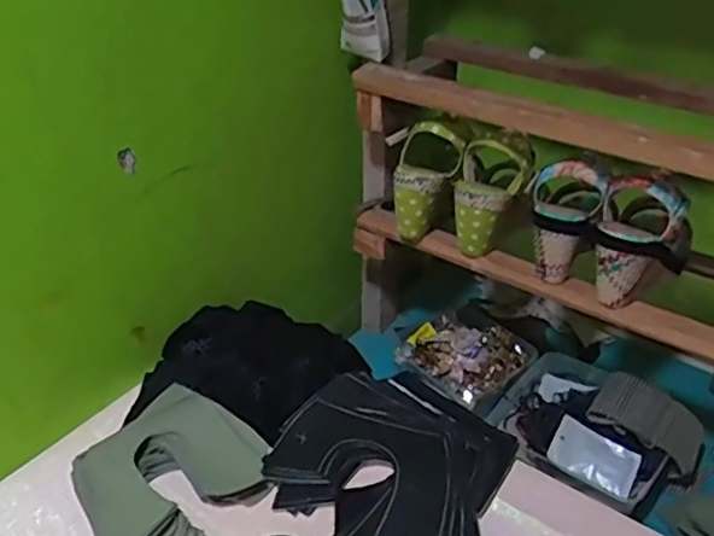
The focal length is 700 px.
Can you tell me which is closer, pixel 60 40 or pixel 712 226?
pixel 60 40

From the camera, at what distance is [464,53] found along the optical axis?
36.26 inches

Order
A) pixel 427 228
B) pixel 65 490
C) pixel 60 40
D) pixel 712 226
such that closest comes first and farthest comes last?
pixel 60 40
pixel 65 490
pixel 427 228
pixel 712 226

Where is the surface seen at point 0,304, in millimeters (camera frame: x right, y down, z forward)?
(-318, 33, 624)

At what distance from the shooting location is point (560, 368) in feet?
3.214

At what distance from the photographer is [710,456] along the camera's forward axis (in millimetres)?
885

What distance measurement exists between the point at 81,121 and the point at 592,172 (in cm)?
51.1

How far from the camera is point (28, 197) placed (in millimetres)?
627

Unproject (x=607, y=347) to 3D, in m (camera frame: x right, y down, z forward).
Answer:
(0.403, 0.127, 1.126)

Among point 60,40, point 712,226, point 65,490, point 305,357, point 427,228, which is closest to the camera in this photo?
point 60,40

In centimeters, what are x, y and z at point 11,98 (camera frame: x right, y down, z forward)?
(-29.2, -14.3, 59.2)

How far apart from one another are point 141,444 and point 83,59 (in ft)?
1.234

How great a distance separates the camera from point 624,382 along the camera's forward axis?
91.8cm

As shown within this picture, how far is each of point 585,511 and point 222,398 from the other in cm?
38.2

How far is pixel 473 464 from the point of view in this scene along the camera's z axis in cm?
68.5

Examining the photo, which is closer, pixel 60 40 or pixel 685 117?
pixel 60 40

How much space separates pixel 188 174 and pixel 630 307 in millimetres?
502

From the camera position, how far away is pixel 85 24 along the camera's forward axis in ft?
2.069

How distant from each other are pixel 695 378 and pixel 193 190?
0.825 m

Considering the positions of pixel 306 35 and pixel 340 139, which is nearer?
pixel 306 35

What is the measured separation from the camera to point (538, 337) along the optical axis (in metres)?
1.168

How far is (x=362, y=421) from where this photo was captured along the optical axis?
729 millimetres

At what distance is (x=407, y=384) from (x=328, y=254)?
37.2 centimetres
